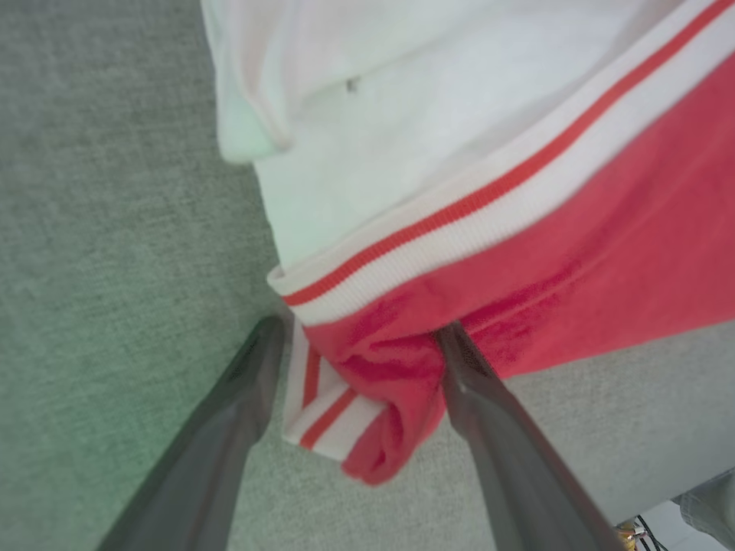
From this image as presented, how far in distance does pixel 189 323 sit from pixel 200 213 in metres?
0.026

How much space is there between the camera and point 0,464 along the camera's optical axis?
0.089 meters

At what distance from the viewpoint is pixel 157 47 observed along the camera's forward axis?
68 mm

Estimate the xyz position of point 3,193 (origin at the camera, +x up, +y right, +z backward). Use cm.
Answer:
(1.6, -7.4, -7.0)

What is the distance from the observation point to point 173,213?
0.255 ft

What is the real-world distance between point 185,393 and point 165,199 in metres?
0.047

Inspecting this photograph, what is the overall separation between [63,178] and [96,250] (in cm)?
1.6

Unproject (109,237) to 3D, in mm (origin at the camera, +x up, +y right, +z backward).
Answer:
(8, -56, -77)

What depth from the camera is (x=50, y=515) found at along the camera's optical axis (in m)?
0.098

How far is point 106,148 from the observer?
0.072 metres

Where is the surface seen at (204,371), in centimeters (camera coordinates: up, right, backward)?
(-2.3, -4.0, -9.0)

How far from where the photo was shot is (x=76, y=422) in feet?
0.293

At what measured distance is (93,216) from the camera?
0.246 ft

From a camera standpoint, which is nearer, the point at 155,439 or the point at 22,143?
the point at 22,143

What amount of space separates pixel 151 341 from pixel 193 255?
0.93 inches

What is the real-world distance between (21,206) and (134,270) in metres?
0.025

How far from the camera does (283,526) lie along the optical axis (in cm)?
12.2

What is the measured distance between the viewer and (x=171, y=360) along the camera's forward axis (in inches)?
3.42

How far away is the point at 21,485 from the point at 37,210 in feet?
0.250
